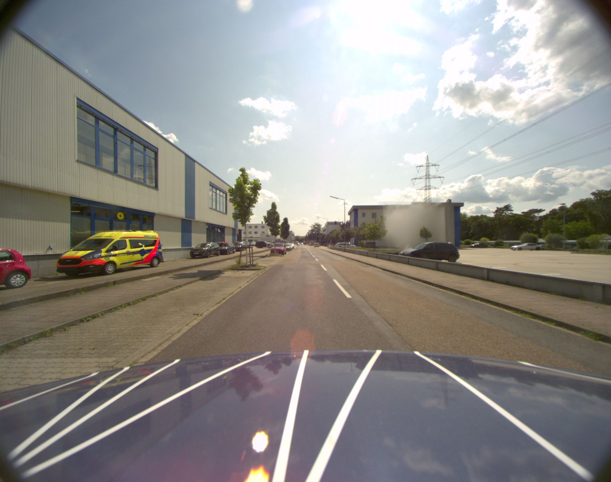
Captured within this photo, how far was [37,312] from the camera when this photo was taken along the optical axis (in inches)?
192

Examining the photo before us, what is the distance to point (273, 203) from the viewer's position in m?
26.6

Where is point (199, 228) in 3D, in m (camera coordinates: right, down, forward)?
(-12.49, -1.77, 24.92)

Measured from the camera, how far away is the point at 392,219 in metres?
64.8

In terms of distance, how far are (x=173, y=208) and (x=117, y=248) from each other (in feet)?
28.8

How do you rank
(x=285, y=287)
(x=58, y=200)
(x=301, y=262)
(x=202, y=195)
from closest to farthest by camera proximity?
1. (x=285, y=287)
2. (x=58, y=200)
3. (x=301, y=262)
4. (x=202, y=195)

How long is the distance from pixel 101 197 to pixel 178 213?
7769 millimetres

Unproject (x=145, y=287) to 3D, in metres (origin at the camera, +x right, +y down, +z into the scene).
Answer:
(-5.69, 1.56, 7.58)

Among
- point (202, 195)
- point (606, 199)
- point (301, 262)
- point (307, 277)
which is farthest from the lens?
point (606, 199)

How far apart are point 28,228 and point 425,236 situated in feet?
239

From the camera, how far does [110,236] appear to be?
1170cm

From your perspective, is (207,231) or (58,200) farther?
(207,231)

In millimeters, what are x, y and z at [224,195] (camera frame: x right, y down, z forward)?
(-12800, -7495, 33597)

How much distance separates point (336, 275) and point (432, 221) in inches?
2557

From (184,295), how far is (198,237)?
65.0 feet

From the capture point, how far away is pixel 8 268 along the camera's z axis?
7.52m

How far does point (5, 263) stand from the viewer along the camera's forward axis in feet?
25.0

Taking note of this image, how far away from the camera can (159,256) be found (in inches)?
573

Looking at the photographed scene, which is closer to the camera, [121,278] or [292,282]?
[292,282]

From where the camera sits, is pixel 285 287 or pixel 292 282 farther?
pixel 292 282

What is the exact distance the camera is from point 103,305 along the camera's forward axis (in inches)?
215

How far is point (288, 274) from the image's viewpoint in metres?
11.5

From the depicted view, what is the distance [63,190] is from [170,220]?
904 cm
